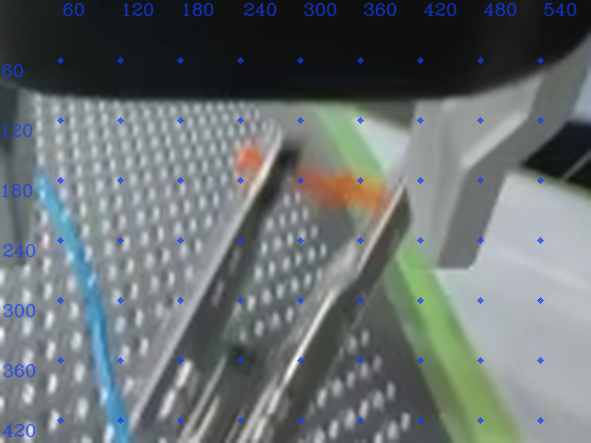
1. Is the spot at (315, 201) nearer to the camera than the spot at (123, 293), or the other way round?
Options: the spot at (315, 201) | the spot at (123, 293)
the spot at (123, 293)
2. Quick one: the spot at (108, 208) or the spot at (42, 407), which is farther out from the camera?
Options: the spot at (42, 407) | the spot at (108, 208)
the spot at (108, 208)
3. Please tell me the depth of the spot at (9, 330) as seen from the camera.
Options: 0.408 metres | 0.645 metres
0.408 metres
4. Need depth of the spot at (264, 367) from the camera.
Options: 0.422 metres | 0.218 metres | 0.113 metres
0.218 metres
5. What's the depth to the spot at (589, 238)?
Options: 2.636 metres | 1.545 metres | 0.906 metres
0.906 metres
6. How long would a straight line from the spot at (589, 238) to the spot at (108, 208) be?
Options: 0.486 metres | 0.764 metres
0.486 metres
